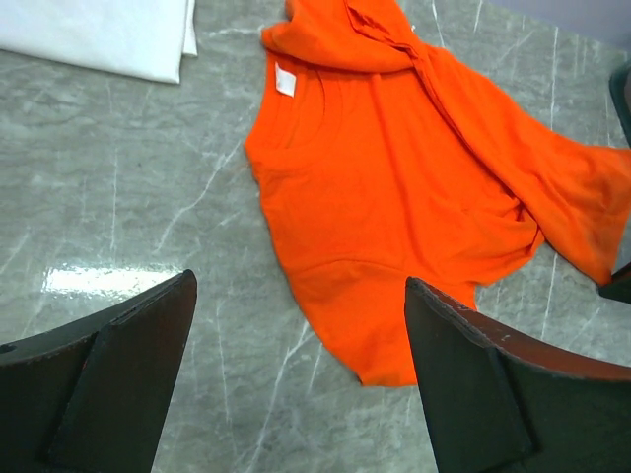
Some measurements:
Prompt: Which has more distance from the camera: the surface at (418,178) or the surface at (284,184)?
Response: the surface at (418,178)

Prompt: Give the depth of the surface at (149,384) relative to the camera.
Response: 0.109 m

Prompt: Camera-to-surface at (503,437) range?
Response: 0.072 m

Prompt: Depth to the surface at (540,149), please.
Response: 0.499 m

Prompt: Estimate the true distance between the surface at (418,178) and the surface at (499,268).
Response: 0.138 m

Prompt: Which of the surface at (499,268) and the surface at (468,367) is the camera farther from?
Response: the surface at (499,268)

